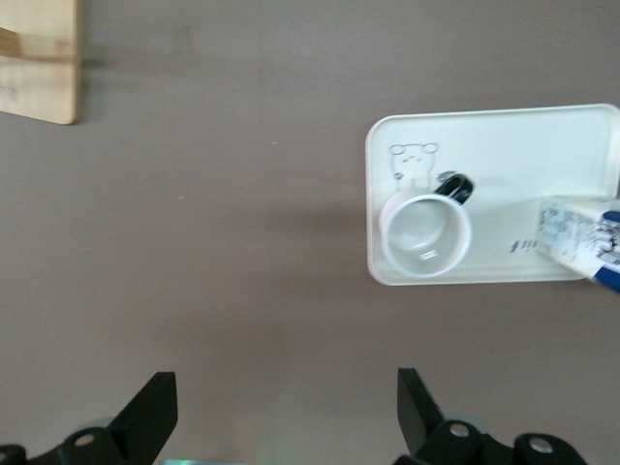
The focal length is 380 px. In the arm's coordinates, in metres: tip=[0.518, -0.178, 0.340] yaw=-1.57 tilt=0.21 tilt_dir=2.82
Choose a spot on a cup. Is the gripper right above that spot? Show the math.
Cup: at (424, 228)
Spot straight below the gripper: (322, 209)
Offset right in the picture ≈ 0.134 m
Offset up in the picture ≈ -0.026 m
Picture right, in the arm's axes = (cos(yaw), sin(yaw)) = (cos(-1.57), sin(-1.57)) = (0.001, -1.000)
Picture up, in the arm's axes = (-sin(yaw), cos(yaw)) = (1.000, 0.001)
Move = offset right * picture right + offset up * picture up = 0.134 * (0.001, -1.000) + (-0.026) * (1.000, 0.001) = (-0.026, -0.134) m
Goal = tip + move = (0.518, -0.178) + (-0.026, -0.134) = (0.492, -0.312) m
Distance to move = sqrt((-0.026)^2 + (-0.134)^2) = 0.136 m
Lined up (within 0.02 m)? 0.136 >= 0.02, so no
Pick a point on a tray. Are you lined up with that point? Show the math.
Tray: at (526, 155)
Spot straight below the gripper: (322, 209)
Offset right in the picture ≈ 0.253 m
Offset up in the picture ≈ 0.067 m
Picture right, in the arm's axes = (cos(yaw), sin(yaw)) = (cos(-1.57), sin(-1.57)) = (0.001, -1.000)
Picture up, in the arm's axes = (-sin(yaw), cos(yaw)) = (1.000, 0.001)
Move = offset right * picture right + offset up * picture up = 0.253 * (0.001, -1.000) + 0.067 * (1.000, 0.001) = (0.067, -0.253) m
Goal = tip + move = (0.518, -0.178) + (0.067, -0.253) = (0.585, -0.431) m
Distance to move = sqrt(0.067^2 + (-0.253)^2) = 0.262 m
Lined up (within 0.02 m)? 0.262 >= 0.02, so no
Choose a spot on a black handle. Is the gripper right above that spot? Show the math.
Black handle: at (457, 186)
Spot straight below the gripper: (322, 209)
Offset right in the picture ≈ 0.162 m
Offset up in the picture ≈ 0.034 m
Picture right, in the arm's axes = (cos(yaw), sin(yaw)) = (cos(-1.57), sin(-1.57)) = (0.001, -1.000)
Picture up, in the arm's axes = (-sin(yaw), cos(yaw)) = (1.000, 0.001)
Move = offset right * picture right + offset up * picture up = 0.162 * (0.001, -1.000) + 0.034 * (1.000, 0.001) = (0.034, -0.162) m
Goal = tip + move = (0.518, -0.178) + (0.034, -0.162) = (0.552, -0.340) m
Distance to move = sqrt(0.034^2 + (-0.162)^2) = 0.166 m
Lined up (within 0.02 m)? 0.166 >= 0.02, so no
